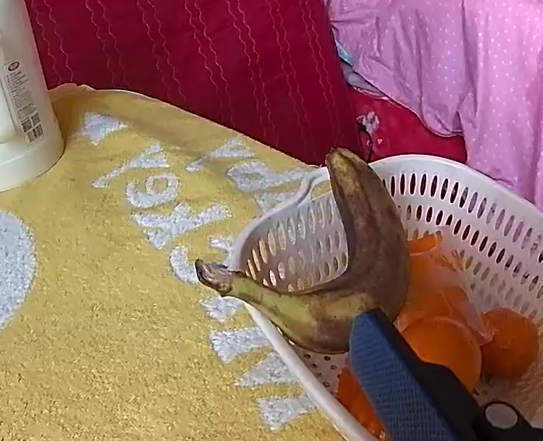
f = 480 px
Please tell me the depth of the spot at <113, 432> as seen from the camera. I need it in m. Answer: 0.22 m
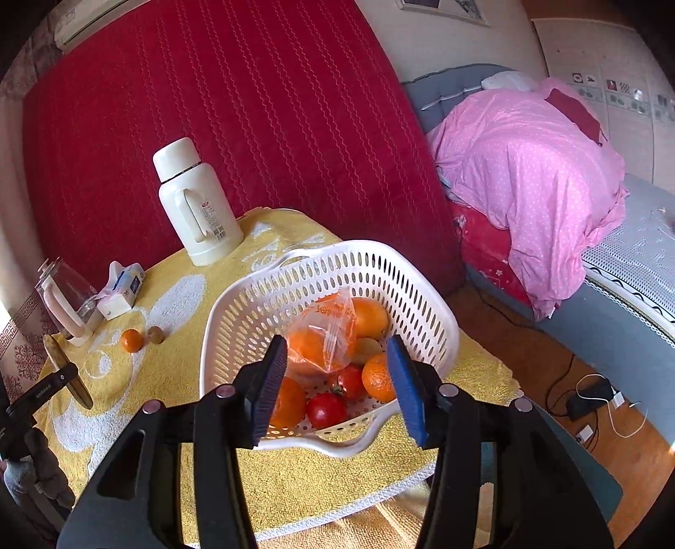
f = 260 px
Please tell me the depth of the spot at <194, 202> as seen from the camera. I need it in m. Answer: 0.39 m
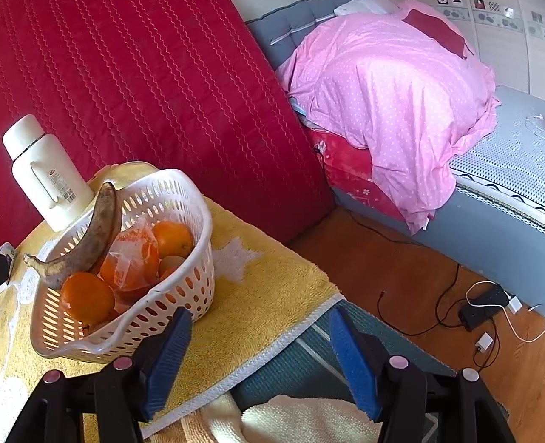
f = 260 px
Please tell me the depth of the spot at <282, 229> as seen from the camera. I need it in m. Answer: 1.17 m
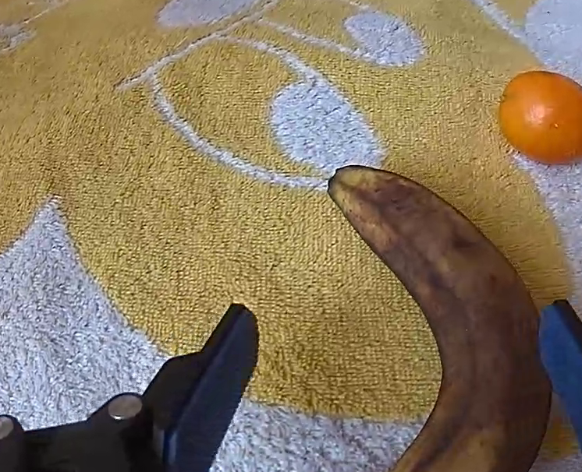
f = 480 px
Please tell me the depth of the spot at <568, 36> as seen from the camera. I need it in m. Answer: 0.21 m
